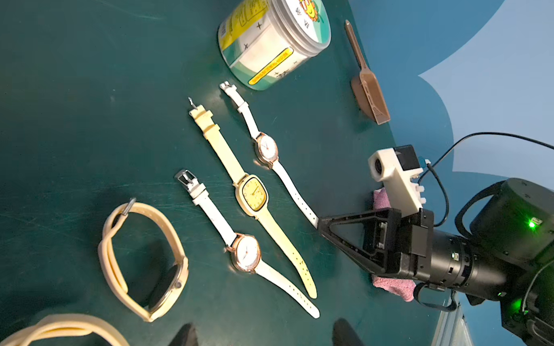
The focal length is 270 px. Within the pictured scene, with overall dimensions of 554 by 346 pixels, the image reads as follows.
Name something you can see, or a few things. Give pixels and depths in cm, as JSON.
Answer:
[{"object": "looped watches", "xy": [152, 261], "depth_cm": 18.4}]

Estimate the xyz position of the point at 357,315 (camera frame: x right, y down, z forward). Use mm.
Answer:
(101, 169, 349)

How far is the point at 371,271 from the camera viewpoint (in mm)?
298

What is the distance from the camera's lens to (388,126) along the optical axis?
59.9 cm

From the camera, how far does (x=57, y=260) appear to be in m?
0.147

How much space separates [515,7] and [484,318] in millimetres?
604

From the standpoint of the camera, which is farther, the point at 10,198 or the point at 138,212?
the point at 138,212

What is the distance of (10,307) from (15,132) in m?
0.088

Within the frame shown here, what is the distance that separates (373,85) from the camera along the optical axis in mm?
550

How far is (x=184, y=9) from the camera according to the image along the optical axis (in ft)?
0.850

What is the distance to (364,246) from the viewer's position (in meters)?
0.314

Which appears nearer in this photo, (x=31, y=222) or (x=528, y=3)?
(x=31, y=222)

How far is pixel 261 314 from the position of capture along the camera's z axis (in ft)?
0.791

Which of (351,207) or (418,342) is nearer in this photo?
(351,207)

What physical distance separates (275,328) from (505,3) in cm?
63.7

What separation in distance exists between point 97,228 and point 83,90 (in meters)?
0.088

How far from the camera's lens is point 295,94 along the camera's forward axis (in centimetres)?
36.8

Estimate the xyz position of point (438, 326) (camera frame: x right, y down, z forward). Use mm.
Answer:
(312, 278, 539)
